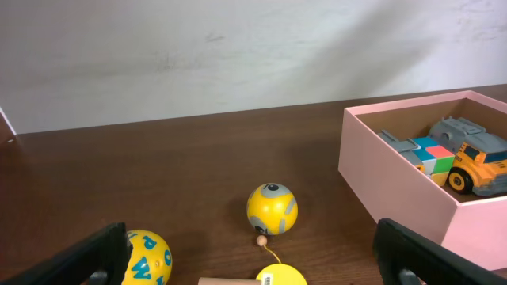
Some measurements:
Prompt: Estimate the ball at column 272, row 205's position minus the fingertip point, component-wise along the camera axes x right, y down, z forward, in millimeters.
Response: [20, 31, 175]

